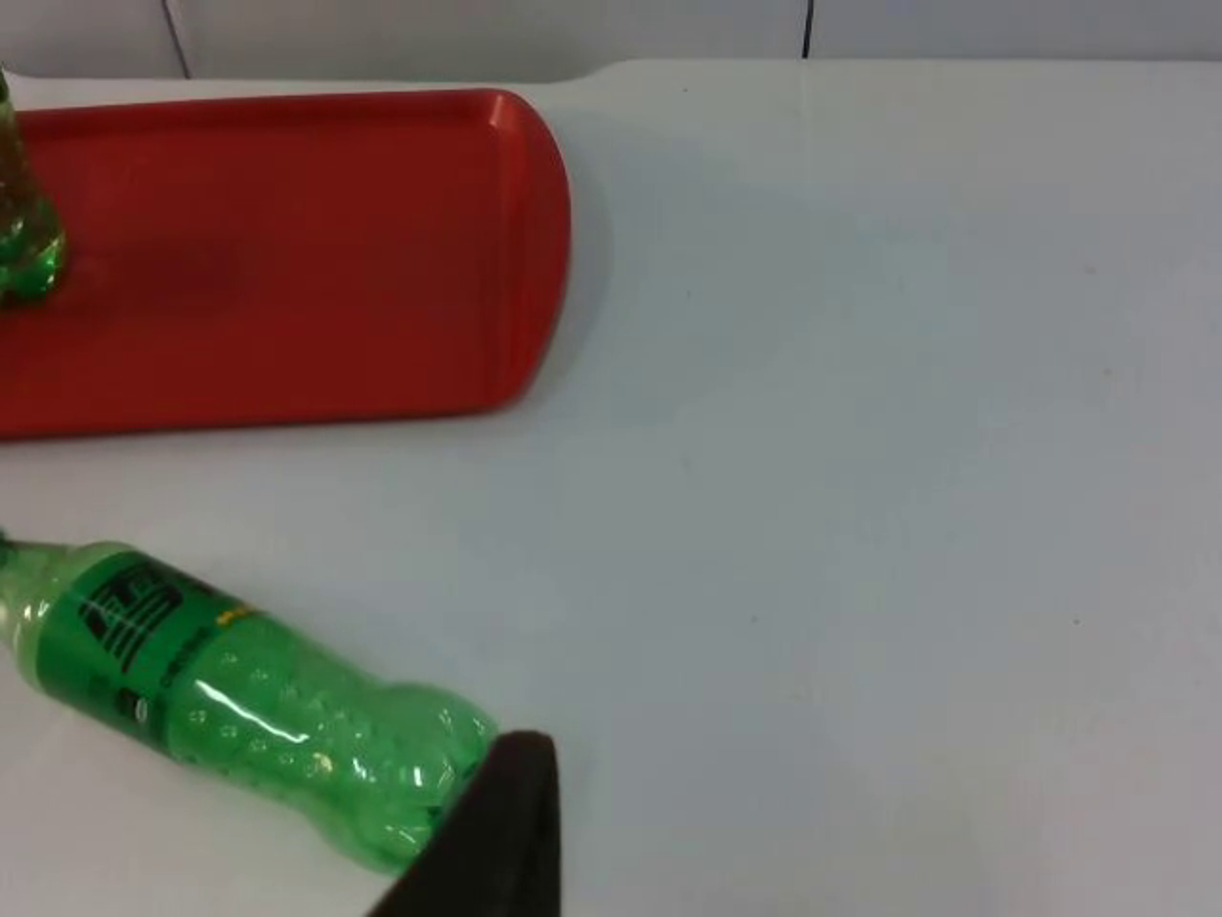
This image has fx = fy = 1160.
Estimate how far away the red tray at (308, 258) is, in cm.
60.0
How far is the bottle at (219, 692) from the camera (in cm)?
38.0
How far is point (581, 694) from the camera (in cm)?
44.2
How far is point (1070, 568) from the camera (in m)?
0.47
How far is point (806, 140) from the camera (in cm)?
67.1
